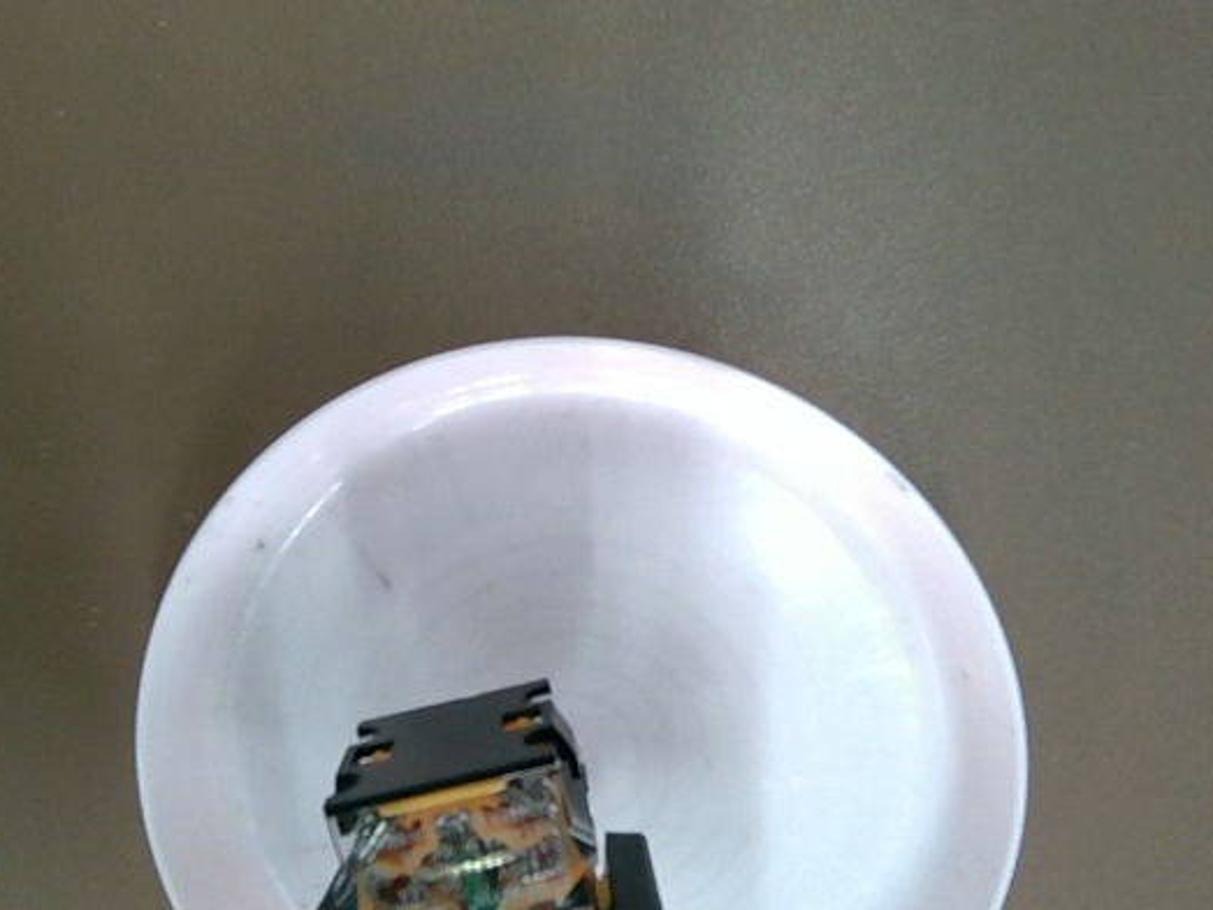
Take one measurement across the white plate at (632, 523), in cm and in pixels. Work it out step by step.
Physical size ~ 17.6 cm
Edges: (153, 632), (1016, 687)
Size in pixels = sqrt((1016 - 153)**2 + (687 - 632)**2) = 865 px
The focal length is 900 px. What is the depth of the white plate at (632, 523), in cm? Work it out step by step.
Depth = focal length * physical size / size in pixels = 900 * 17.6 / 865 = 18.3 cm
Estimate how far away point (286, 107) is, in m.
0.181
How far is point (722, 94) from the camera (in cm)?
17.5
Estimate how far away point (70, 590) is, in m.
0.207
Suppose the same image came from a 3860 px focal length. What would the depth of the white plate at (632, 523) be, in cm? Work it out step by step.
Depth = focal length * physical size / size in pixels = 3860 * 17.6 / 865 = 78.5 cm
